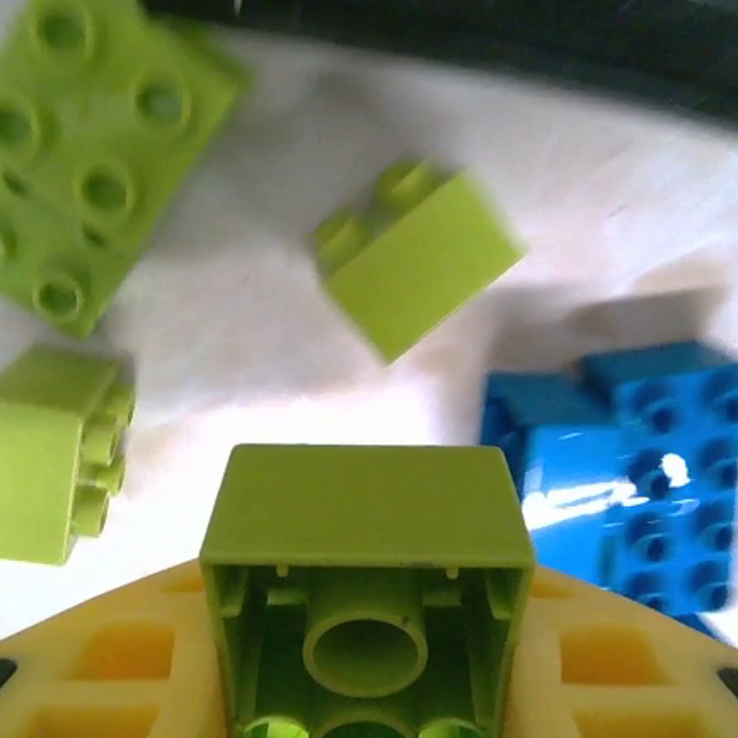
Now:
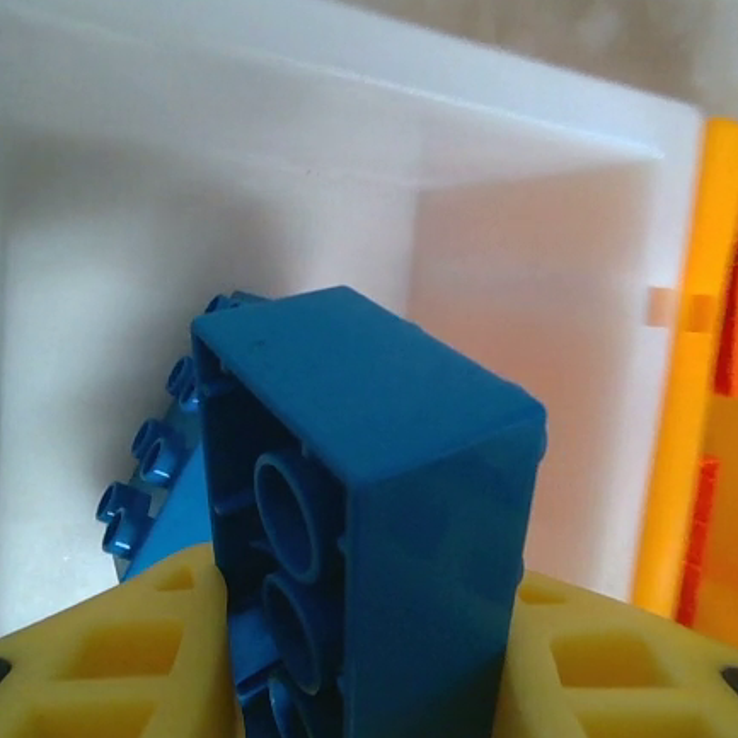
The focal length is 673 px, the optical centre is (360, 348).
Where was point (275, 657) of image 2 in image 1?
on the gripper
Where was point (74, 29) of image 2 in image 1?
out of view
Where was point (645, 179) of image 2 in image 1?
out of view
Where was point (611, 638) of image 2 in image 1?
on the gripper
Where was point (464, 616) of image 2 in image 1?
on the gripper
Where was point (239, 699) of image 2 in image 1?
on the gripper
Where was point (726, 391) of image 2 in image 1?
out of view
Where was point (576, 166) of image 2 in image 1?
out of view
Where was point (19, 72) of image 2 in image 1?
out of view
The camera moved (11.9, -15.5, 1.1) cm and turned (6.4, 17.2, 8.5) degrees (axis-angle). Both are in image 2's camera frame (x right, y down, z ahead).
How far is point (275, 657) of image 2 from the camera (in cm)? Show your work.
In image 1: it moves with the camera, so can't triangulate
Depth by eye ≈ 6.5 cm
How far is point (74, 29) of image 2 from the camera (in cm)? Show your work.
In image 1: out of view, so can't triangulate
Depth by eye ≈ 7.6 cm
